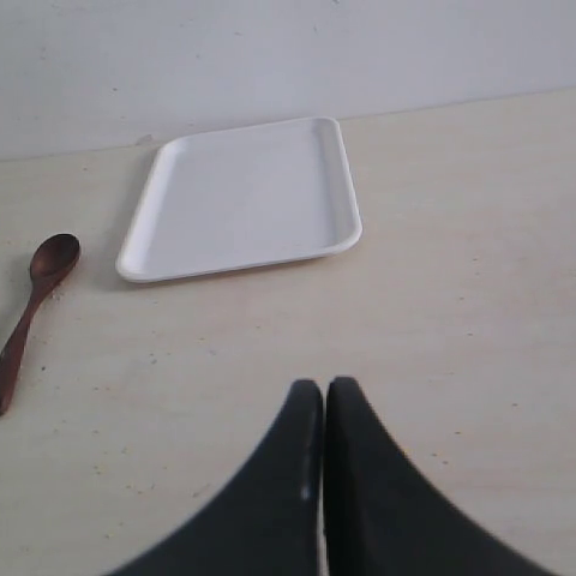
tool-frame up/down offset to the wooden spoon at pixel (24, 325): 116 mm down
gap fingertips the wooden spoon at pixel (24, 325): 367 mm
